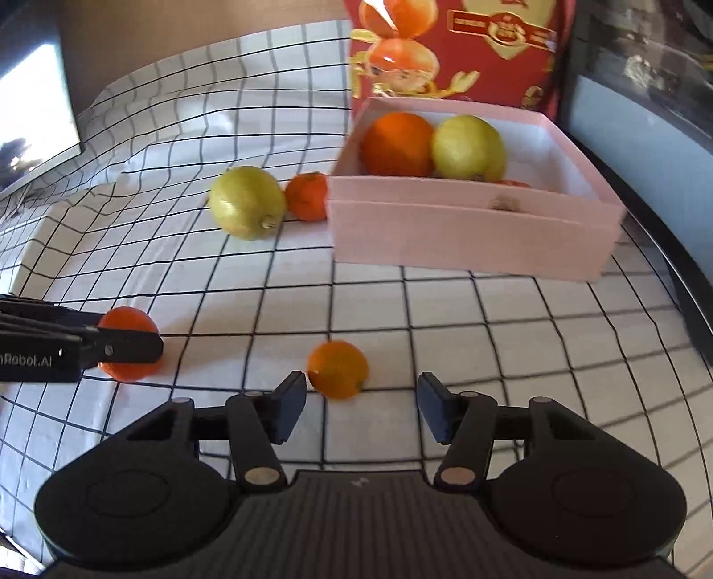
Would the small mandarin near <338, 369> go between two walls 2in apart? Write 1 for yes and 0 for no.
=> 1
